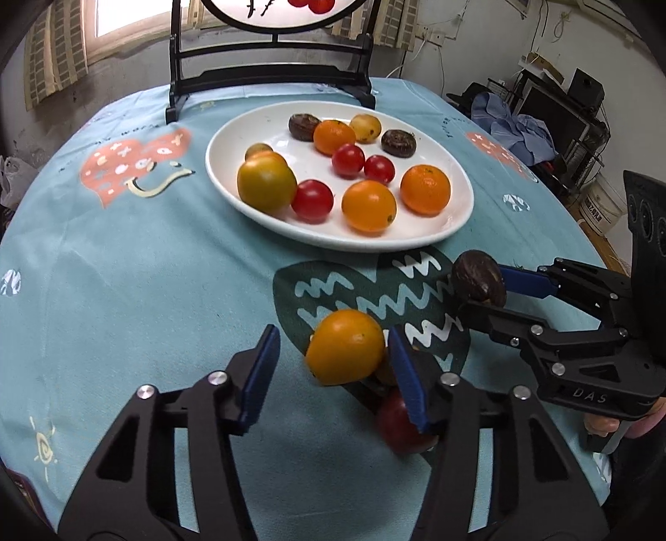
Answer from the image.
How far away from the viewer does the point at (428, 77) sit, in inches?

About 38.4 in.

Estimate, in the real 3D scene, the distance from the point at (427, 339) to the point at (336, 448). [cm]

About 9.1 cm.

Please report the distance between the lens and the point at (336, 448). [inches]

About 4.3 in.

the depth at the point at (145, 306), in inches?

About 5.2 in.

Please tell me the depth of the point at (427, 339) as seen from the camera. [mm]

About 158 mm.

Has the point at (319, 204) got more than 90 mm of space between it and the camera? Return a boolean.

True

